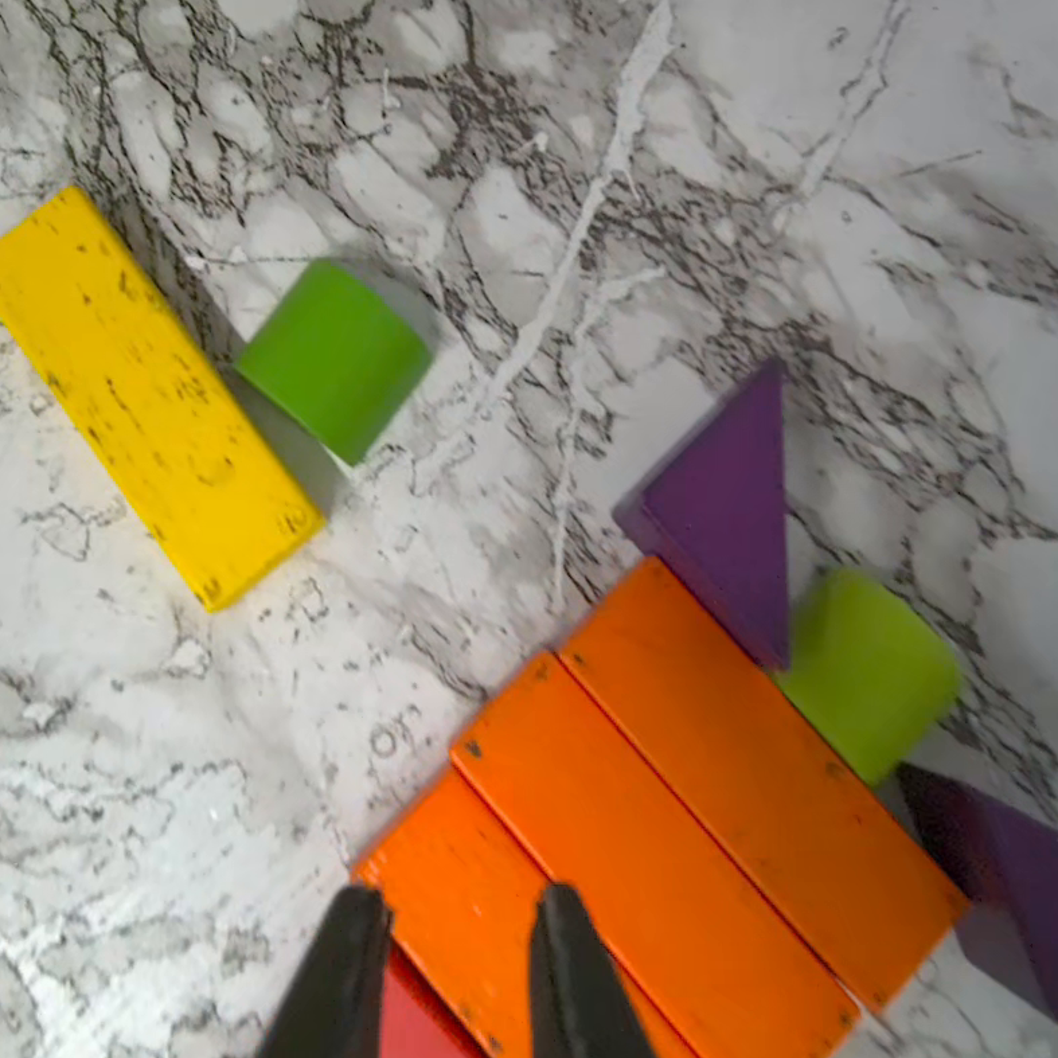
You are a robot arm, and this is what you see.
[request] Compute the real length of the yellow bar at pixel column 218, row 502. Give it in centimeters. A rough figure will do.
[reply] 9 centimeters
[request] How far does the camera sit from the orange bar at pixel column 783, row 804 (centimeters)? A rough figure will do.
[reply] 18 centimeters
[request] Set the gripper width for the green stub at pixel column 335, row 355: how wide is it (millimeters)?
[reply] 33 millimeters
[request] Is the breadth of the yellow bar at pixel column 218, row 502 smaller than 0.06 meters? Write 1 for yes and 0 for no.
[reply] 1
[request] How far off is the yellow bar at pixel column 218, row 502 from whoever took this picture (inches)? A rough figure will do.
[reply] 7 inches
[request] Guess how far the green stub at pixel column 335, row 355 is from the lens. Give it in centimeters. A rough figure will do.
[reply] 19 centimeters
